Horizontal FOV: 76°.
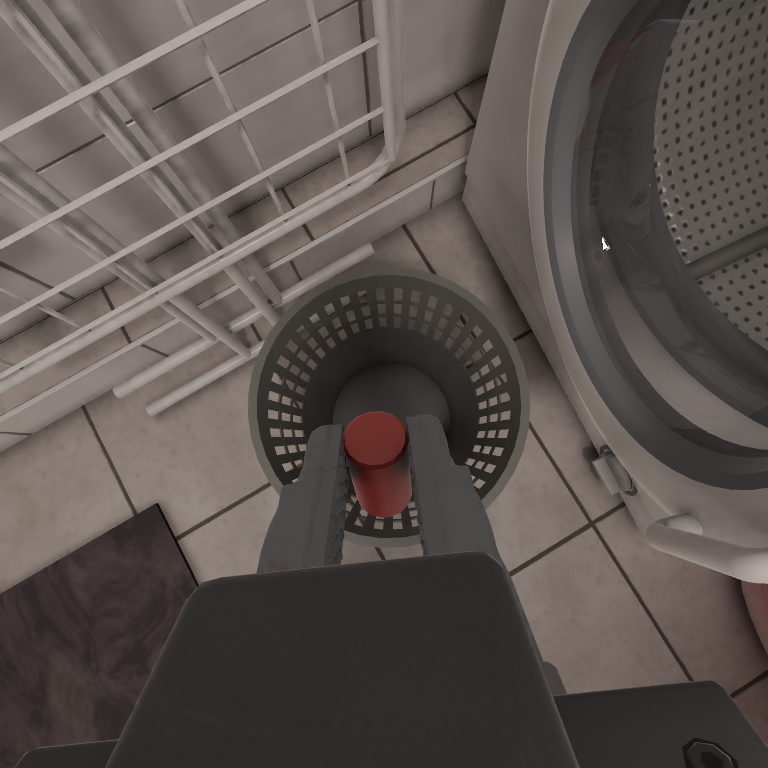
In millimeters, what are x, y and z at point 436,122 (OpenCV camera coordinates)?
(80, -397, 745)

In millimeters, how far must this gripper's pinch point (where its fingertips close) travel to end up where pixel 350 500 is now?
623

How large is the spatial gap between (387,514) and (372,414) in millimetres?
42

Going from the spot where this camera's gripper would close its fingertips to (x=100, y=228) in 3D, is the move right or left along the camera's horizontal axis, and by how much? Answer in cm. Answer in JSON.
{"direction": "left", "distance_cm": 23.5}

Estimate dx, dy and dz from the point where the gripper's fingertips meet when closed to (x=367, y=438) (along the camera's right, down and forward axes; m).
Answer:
(-0.003, -0.003, -0.015)

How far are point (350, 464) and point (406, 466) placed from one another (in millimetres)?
19

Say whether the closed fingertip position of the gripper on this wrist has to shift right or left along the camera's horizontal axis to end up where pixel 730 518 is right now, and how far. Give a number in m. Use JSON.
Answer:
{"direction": "right", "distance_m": 0.203}

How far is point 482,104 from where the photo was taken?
588 millimetres

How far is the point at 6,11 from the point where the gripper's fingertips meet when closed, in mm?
297

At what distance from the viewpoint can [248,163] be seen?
25.71 inches

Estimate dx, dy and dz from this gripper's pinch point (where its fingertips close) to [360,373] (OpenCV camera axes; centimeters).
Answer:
(-3.6, -3.7, 62.2)

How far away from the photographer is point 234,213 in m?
0.73

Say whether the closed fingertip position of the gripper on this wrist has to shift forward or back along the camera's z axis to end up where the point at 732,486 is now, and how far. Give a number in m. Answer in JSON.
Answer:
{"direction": "forward", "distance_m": 0.113}

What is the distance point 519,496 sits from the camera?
760 millimetres

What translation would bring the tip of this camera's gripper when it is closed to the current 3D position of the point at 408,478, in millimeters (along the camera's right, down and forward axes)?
(11, 12, 0)

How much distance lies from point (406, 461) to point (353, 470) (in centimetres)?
1.7

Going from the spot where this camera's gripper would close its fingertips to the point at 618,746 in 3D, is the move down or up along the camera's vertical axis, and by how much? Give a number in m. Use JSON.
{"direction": "down", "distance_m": 0.017}

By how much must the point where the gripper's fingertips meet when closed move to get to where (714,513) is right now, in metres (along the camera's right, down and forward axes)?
(0.203, 0.059, 0.131)

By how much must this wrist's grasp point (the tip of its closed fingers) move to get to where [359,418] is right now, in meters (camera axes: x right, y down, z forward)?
(-0.006, -0.009, -0.010)

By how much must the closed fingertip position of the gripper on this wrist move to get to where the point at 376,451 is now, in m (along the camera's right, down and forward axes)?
(0.000, 0.001, -0.018)
